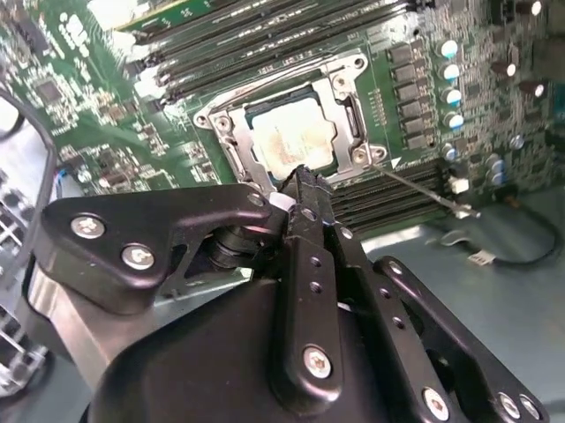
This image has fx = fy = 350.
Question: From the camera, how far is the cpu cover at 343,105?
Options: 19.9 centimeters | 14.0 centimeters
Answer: 19.9 centimeters

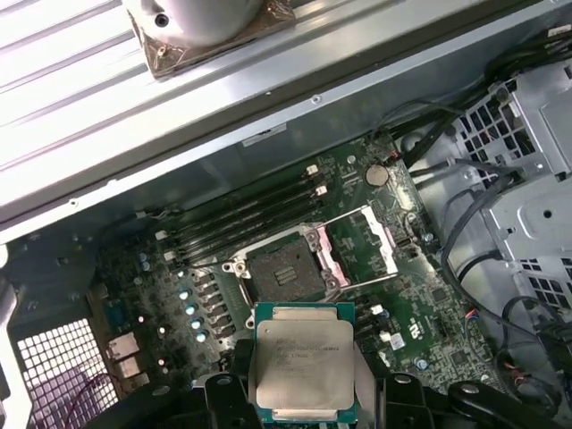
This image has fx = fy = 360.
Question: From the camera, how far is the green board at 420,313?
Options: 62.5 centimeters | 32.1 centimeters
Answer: 32.1 centimeters

